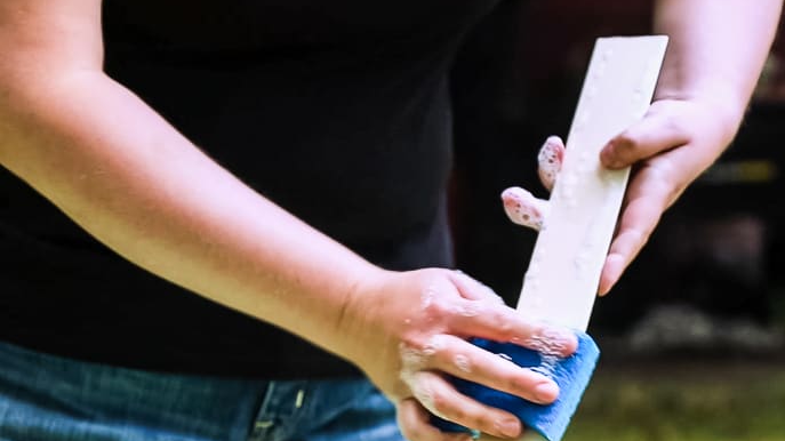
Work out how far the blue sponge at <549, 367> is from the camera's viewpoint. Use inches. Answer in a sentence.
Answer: The estimated depth of the blue sponge at <549, 367> from the camera is 47.4 in.
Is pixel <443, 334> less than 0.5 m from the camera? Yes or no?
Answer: no
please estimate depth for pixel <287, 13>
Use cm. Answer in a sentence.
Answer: Pixel <287, 13> has a depth from the camera of 137.9 cm.
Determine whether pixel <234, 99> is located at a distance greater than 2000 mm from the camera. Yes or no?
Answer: no
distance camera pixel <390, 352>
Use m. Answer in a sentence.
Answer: In this image, the depth of pixel <390, 352> is roughly 1.190 m.
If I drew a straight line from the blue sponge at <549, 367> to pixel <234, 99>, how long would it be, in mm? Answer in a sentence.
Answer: The real-world distance between the blue sponge at <549, 367> and pixel <234, 99> is approximately 386 mm.
